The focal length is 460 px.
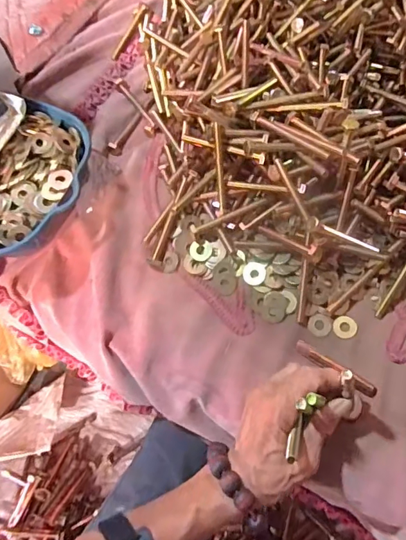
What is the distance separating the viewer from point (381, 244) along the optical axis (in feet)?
1.702

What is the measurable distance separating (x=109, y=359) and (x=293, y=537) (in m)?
0.531

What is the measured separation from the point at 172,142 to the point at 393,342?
351 mm

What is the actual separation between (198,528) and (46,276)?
300 mm

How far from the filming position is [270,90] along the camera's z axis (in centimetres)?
51.6

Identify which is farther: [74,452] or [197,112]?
[74,452]

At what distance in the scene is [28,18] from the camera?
686 mm

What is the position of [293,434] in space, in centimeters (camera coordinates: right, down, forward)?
(7.7, 13.8, 39.7)

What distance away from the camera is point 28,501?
2.751ft

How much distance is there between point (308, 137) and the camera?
0.485 metres

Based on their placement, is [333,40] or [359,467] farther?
[333,40]

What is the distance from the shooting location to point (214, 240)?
520 mm

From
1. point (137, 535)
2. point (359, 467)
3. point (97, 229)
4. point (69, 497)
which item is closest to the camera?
point (137, 535)

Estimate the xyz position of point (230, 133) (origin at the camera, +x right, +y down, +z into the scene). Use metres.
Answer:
(0.032, -0.156, 0.507)

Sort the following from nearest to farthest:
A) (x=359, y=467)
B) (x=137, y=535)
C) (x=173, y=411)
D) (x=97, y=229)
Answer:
(x=137, y=535) → (x=359, y=467) → (x=173, y=411) → (x=97, y=229)

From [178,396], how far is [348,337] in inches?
7.35

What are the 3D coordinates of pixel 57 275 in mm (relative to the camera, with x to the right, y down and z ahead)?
(-164, 4, 541)

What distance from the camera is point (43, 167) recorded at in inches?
20.09

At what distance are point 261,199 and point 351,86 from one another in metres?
0.201

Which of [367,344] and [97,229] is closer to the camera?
[367,344]

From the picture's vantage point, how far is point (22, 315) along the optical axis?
1.764 feet

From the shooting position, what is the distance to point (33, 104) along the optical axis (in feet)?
1.738

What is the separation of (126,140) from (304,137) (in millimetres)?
235
